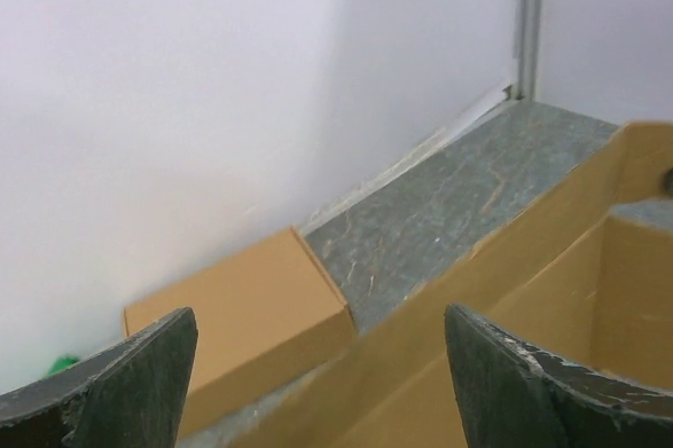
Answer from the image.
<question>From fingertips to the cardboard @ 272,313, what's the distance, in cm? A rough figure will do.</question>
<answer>The gap between the jaw tips and the cardboard @ 272,313 is about 39 cm.</answer>
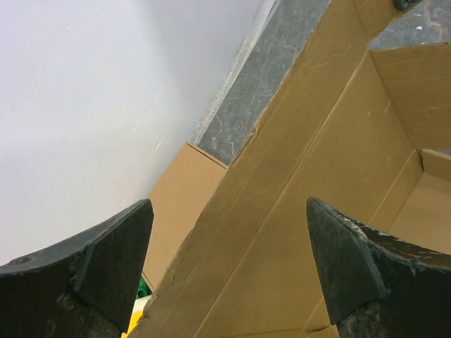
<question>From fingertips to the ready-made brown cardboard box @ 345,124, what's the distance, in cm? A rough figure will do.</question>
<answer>The gap between the jaw tips and the ready-made brown cardboard box @ 345,124 is about 12 cm.</answer>
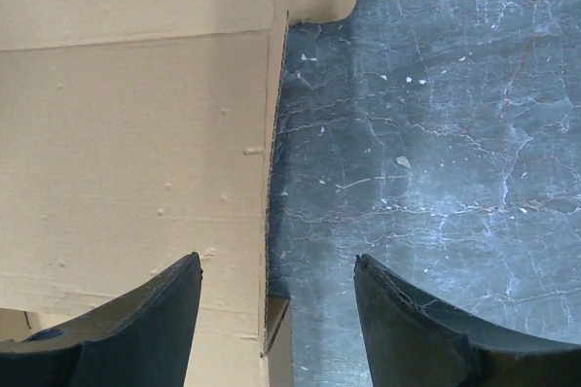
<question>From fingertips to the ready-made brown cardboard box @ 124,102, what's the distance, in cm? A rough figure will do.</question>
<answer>The gap between the jaw tips and the ready-made brown cardboard box is about 16 cm.</answer>
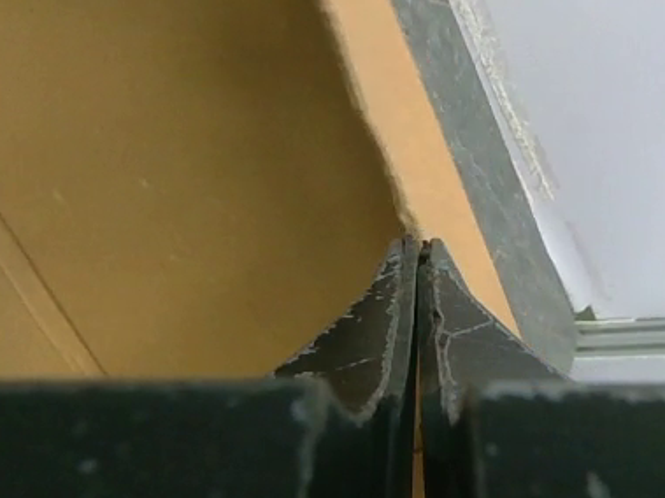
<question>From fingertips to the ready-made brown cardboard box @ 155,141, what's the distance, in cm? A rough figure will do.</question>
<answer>The gap between the jaw tips and the ready-made brown cardboard box @ 155,141 is about 12 cm.</answer>
